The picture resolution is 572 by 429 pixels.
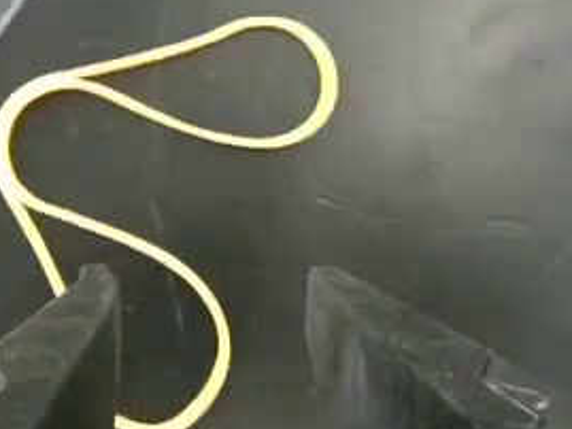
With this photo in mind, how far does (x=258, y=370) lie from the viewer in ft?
0.49

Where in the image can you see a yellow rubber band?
(135,241)

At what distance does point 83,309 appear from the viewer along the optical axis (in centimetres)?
8.6

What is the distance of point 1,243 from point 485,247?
104mm

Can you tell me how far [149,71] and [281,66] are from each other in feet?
0.09

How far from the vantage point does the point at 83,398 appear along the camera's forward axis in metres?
0.08

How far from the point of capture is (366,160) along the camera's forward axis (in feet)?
0.50

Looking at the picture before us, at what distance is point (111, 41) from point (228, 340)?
71 mm

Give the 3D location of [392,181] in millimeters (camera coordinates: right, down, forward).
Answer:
(21, -7, 152)

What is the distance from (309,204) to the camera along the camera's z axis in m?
0.15

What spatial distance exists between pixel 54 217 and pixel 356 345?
87 millimetres

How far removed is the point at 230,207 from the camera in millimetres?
150

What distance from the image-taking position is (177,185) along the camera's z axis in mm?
149

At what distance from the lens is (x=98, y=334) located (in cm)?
8.4

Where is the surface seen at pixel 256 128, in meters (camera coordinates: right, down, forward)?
(-0.007, -0.019, 0.150)
